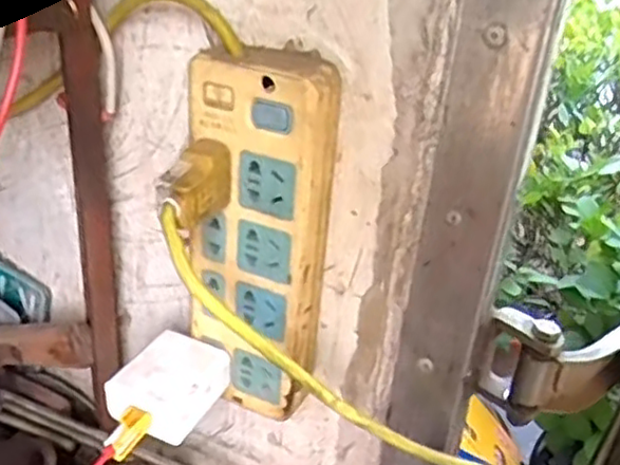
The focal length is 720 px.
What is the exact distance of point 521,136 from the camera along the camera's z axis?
360mm

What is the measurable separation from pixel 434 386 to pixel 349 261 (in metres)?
0.095

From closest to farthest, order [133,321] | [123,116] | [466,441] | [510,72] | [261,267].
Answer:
[510,72] < [261,267] < [123,116] < [133,321] < [466,441]

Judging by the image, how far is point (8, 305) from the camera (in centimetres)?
56.1

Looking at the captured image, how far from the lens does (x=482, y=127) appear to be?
1.182ft

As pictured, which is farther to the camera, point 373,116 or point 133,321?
point 133,321

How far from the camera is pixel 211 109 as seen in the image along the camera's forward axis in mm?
381

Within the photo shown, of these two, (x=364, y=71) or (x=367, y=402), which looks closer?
(x=364, y=71)

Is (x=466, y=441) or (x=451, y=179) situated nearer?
(x=451, y=179)

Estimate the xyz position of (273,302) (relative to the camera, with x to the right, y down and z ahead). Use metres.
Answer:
(-0.022, 0.041, 0.420)

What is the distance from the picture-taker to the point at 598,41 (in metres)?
1.608

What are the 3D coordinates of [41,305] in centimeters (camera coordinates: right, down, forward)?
(-21.1, 5.8, 56.6)

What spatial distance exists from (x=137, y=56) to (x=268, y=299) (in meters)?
0.166

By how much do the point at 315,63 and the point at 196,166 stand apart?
3.18 inches

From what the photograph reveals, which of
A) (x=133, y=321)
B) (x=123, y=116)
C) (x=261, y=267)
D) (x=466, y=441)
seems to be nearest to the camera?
(x=261, y=267)

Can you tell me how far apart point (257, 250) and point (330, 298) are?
0.064 m

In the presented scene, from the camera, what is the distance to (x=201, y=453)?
1.870 feet

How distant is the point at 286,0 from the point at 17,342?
1.028 feet

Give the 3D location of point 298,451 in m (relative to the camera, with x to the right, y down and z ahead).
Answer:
(-0.008, 0.158, 0.516)

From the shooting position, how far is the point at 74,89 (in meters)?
0.418

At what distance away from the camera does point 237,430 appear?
53.8 cm

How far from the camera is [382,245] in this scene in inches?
16.19

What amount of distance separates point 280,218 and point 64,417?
267mm
